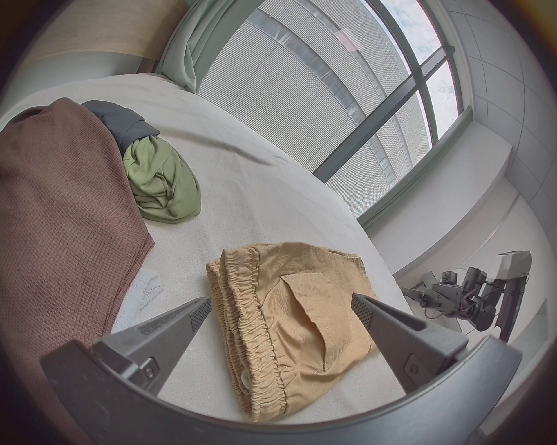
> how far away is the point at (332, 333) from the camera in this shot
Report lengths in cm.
14.5 centimeters
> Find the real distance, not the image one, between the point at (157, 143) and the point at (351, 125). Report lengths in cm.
154.0 centimeters
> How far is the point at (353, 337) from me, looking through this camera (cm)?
17.9 centimeters
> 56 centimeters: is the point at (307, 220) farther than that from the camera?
no
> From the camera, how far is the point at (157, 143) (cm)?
15.9 centimeters
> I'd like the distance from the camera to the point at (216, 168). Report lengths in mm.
294 millimeters
